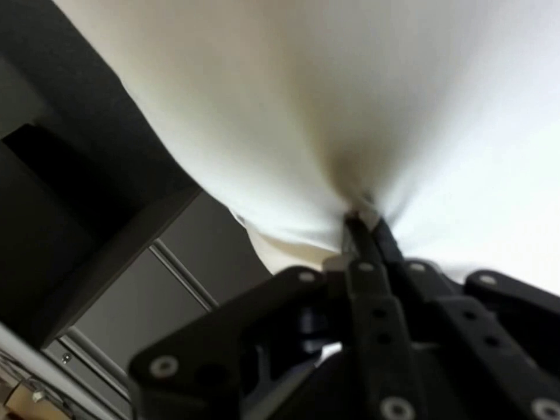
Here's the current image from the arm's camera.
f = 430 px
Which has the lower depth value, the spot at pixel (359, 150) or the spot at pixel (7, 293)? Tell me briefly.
Should be the spot at pixel (359, 150).

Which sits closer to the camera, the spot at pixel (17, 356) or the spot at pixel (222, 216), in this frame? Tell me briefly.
Going with the spot at pixel (17, 356).

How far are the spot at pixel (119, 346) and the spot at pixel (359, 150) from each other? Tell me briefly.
Roughly 1.042 meters.

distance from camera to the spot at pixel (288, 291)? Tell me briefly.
About 0.112 meters from the camera.

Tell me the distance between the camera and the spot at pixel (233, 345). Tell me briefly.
0.093 meters, roughly.

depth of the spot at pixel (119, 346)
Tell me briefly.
The camera is 1.050 meters from the spot at pixel (119, 346).

